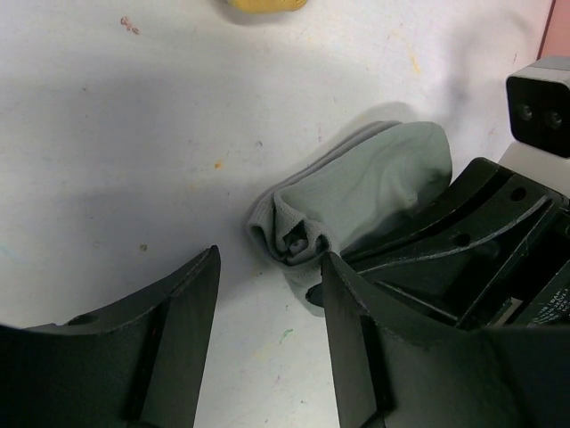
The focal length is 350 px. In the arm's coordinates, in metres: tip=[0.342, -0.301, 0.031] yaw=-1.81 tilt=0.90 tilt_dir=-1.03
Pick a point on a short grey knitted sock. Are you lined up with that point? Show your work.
Short grey knitted sock: at (390, 168)
Spot straight below the gripper: (244, 244)
Gap right in the picture ≈ 0.089 m
Gap up in the picture ≈ 0.029 m
Picture right, in the arm's axes = (cos(yaw), sin(yaw)) = (cos(-1.81), sin(-1.81)) = (-0.237, -0.972)
Picture up, in the arm's axes = (-sin(yaw), cos(yaw)) = (0.972, -0.237)
Move = gap right × picture right + gap up × picture up = 0.089 × (-0.237, -0.972) + 0.029 × (0.972, -0.237) = (0.007, -0.093) m
Target = tip + move = (0.342, -0.301) + (0.007, -0.093) = (0.349, -0.394) m
Distance to move = √(0.007² + (-0.093)²) = 0.093 m
Lined up (within 0.02 m)? 0.093 ≥ 0.02, so no
